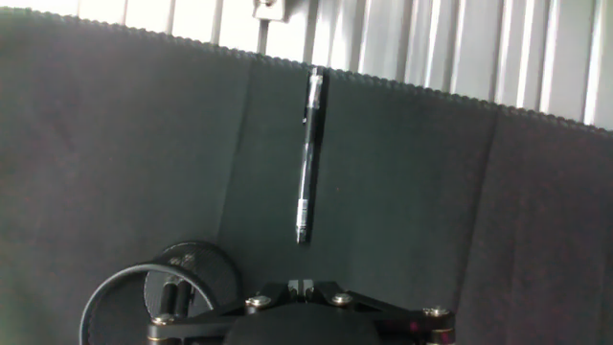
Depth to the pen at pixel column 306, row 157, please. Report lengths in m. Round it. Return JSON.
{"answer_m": 0.36}
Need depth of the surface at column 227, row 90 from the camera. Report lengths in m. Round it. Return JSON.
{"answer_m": 0.37}
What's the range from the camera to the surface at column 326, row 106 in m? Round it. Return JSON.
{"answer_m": 0.37}
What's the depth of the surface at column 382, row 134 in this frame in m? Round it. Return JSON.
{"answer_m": 0.37}
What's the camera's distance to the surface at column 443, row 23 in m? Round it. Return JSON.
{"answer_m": 0.37}
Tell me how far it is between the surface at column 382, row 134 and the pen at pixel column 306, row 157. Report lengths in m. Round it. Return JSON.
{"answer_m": 0.07}
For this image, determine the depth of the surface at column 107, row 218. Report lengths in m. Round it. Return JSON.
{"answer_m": 0.36}
